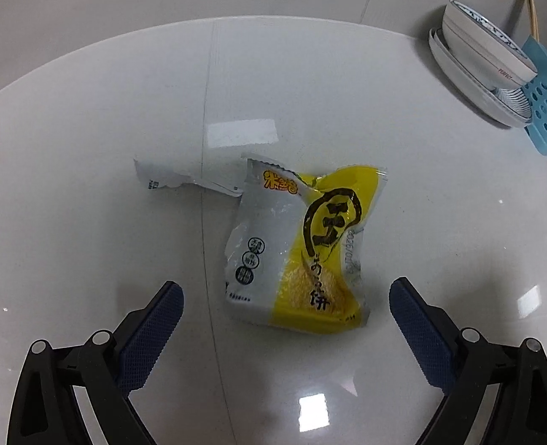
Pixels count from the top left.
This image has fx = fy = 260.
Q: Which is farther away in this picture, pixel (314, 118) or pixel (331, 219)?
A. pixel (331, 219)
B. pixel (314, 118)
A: B
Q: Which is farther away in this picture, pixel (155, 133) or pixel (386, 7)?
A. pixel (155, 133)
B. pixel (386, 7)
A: B
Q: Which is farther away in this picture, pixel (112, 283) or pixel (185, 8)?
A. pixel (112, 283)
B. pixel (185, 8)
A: B
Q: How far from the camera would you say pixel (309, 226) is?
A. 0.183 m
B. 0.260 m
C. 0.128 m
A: C
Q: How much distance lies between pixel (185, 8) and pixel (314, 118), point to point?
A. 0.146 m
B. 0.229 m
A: B
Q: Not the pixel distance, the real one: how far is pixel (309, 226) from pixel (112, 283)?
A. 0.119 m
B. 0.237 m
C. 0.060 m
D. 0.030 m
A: A
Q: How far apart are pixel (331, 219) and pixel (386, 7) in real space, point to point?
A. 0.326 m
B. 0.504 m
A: A
